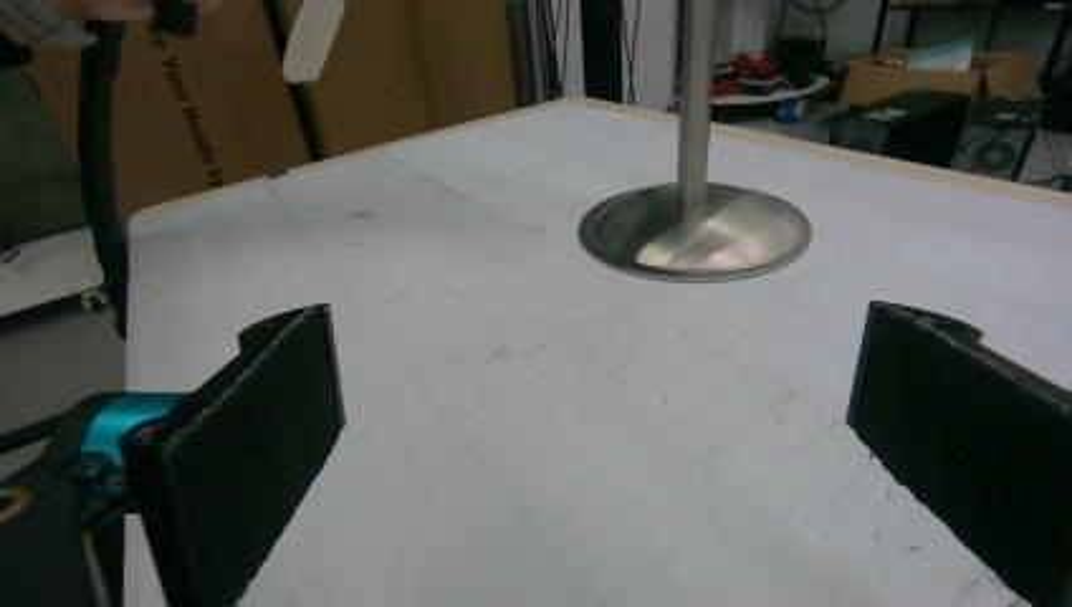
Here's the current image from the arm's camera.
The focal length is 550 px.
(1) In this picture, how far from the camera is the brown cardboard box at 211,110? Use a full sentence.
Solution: From where the picture was taken, the brown cardboard box at 211,110 is about 1491 millimetres away.
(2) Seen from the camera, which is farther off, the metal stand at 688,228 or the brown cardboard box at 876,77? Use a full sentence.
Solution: Seen from the camera, of the metal stand at 688,228 and the brown cardboard box at 876,77 the further one is the brown cardboard box.
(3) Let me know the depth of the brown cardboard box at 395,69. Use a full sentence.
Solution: In camera coordinates, the brown cardboard box at 395,69 has a depth of 1599 millimetres.
